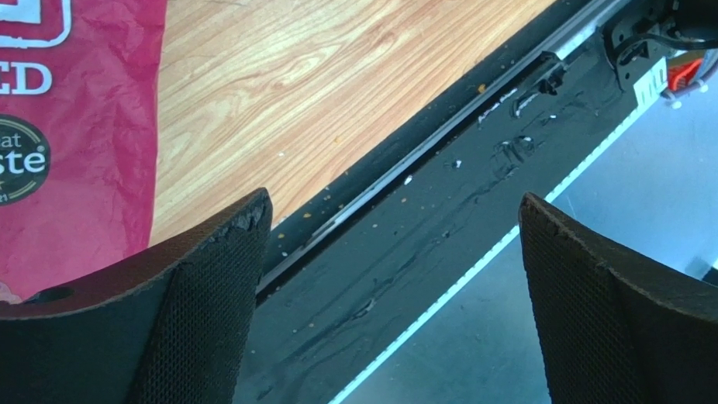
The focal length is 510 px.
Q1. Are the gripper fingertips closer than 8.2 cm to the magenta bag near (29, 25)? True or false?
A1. false

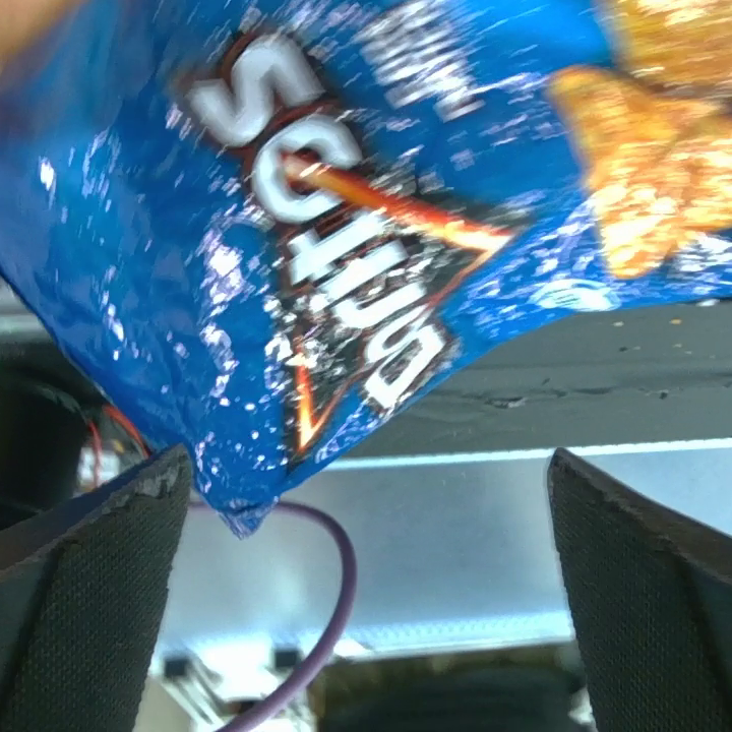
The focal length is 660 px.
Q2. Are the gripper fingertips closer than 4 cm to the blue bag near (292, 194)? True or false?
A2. false

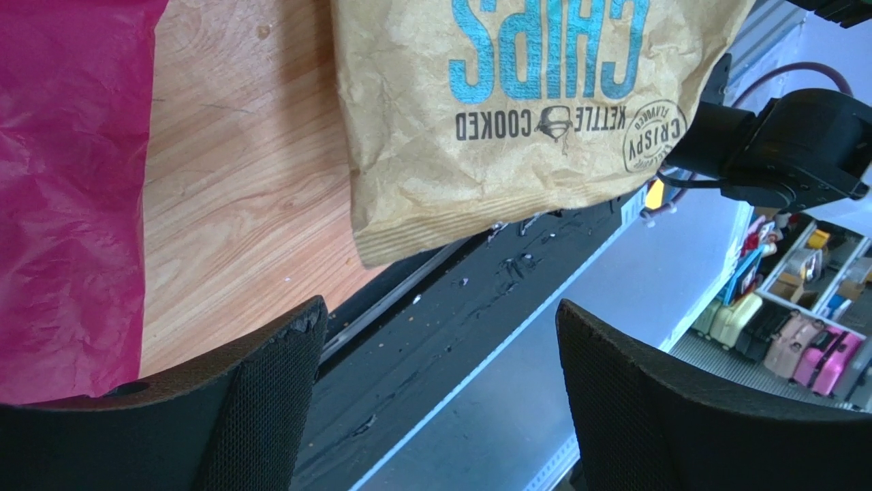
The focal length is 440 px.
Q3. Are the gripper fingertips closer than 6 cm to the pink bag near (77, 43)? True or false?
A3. false

